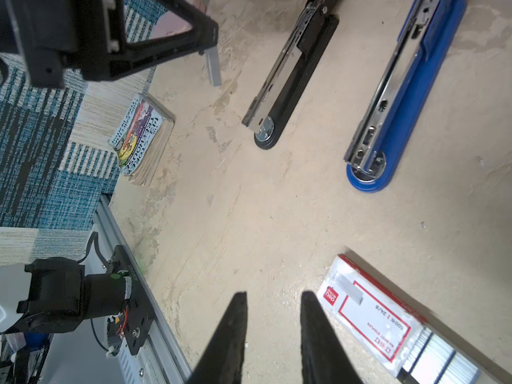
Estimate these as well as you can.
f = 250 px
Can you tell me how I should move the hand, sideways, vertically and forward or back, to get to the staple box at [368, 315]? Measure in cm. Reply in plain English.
Travel 6.8 centimetres to the right, 8.0 centimetres down and 5.1 centimetres forward.

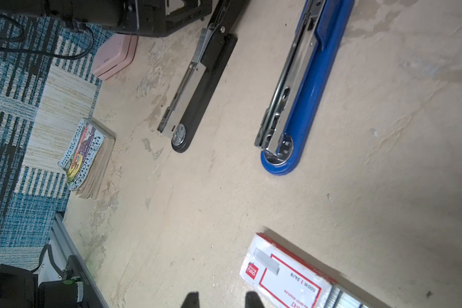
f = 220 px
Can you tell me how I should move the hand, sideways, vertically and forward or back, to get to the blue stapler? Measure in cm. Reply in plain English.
Travel 6.9 centimetres to the right, 7.3 centimetres up and 13.2 centimetres forward.

